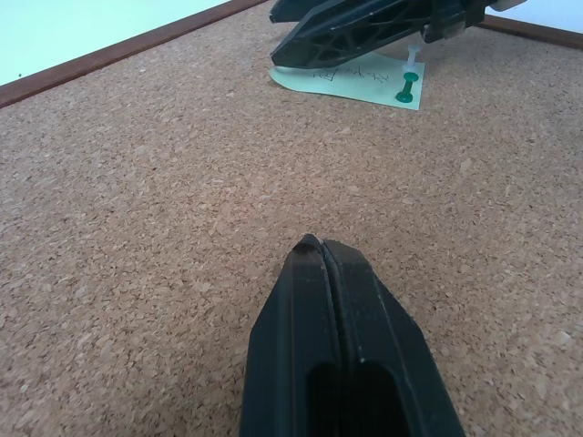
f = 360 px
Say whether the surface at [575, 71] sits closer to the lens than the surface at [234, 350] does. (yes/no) no
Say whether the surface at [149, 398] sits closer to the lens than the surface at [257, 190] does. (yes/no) yes
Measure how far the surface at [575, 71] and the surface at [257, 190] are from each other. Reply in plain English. Straight-line distance, the surface at [575, 71] to the surface at [257, 190]: 0.184 m.
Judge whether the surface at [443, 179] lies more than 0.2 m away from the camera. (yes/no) no
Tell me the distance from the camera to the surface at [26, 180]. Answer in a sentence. The distance between the camera and the surface at [26, 180] comes out to 0.133 m.
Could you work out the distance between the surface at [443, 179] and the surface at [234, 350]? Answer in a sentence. A string stretched from the surface at [443, 179] to the surface at [234, 350] would measure 0.094 m.
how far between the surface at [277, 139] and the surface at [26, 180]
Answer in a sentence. The real-world distance between the surface at [277, 139] and the surface at [26, 180] is approximately 0.097 m.
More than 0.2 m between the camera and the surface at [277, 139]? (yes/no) no
